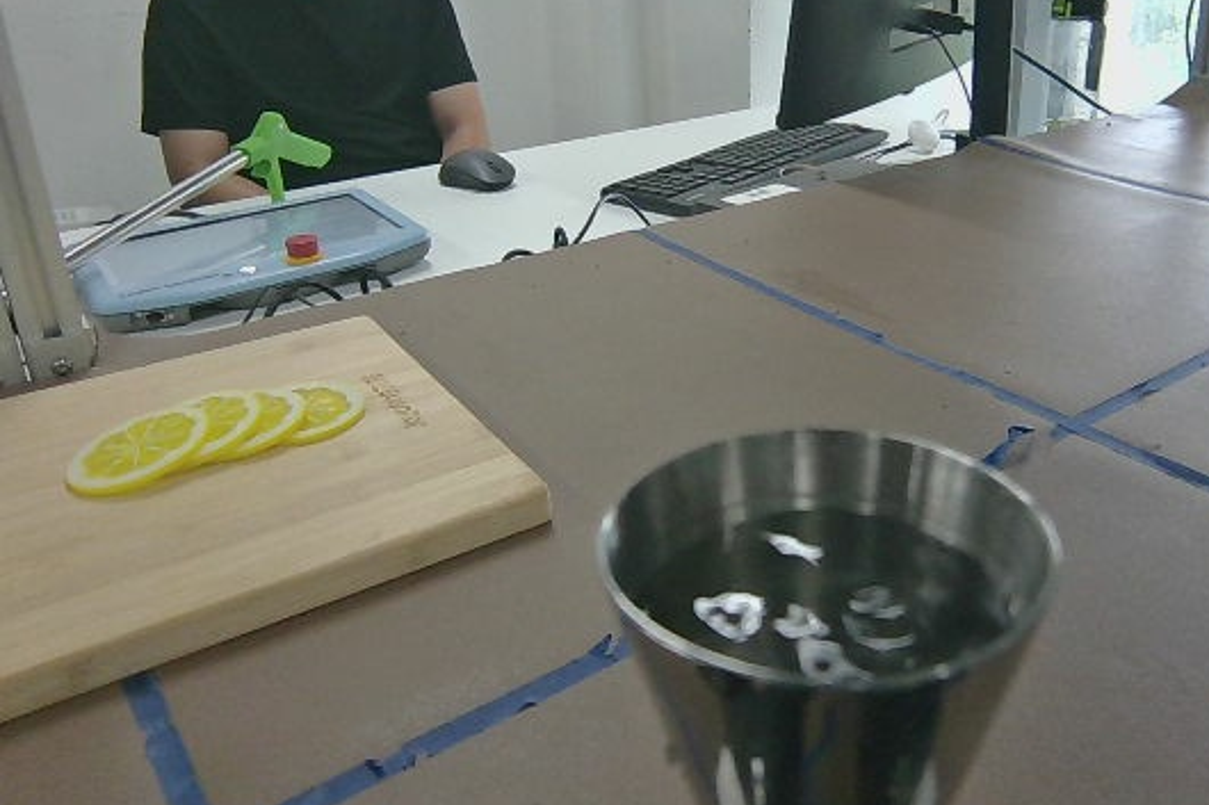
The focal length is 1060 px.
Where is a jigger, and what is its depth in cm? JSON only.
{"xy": [829, 596], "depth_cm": 12.7}
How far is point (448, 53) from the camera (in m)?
1.736
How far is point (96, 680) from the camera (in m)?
0.354
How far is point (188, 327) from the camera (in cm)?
91.2
